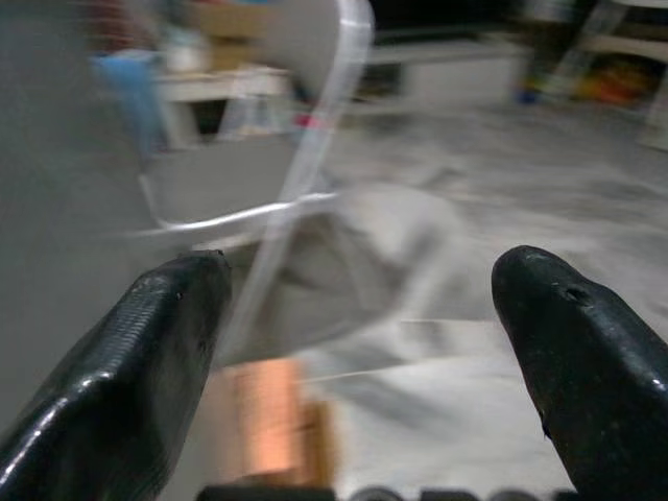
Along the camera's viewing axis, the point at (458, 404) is 89.0 centimetres out.
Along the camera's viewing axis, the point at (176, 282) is 7.5 centimetres out.
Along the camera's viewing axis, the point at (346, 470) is 81.2 centimetres out.
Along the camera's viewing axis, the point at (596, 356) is 6.6 centimetres out.
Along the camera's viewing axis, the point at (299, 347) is 104.0 centimetres out.
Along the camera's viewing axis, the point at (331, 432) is 86.6 centimetres out.
